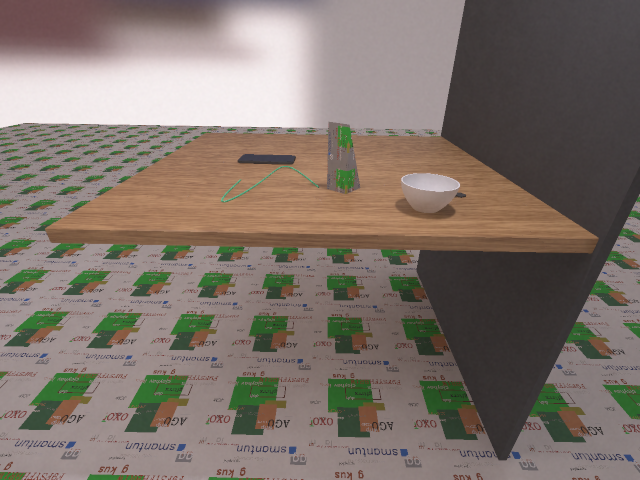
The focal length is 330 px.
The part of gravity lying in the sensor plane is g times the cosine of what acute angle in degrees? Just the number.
28
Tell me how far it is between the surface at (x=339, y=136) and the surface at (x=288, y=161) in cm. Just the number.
27.1
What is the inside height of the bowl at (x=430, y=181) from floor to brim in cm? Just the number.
5.1
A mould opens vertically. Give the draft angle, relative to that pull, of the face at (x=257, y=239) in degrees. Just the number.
0
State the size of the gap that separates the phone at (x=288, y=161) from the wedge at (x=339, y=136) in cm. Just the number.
19.8
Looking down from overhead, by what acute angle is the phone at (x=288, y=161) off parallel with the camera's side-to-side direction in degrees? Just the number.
3
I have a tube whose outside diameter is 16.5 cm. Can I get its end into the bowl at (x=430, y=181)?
No
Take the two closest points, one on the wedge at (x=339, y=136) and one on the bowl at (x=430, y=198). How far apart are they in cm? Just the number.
10.9
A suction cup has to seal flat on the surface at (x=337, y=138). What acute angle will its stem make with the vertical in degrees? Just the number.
90
